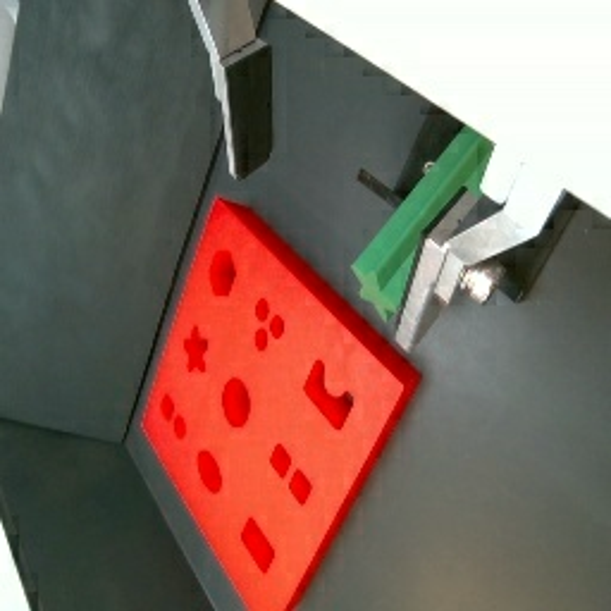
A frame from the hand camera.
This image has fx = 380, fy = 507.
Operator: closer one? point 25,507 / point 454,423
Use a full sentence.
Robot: Between point 25,507 and point 454,423, the one closer to the camera is point 454,423.
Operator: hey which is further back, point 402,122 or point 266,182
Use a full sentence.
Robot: From the camera's viewpoint, the farther of point 402,122 and point 266,182 is point 266,182.
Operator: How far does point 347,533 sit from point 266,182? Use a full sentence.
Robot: Going straight from point 266,182 to point 347,533 covers 10.9 inches.
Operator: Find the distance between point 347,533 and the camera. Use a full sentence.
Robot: From the lens, point 347,533 is about 13.8 inches away.
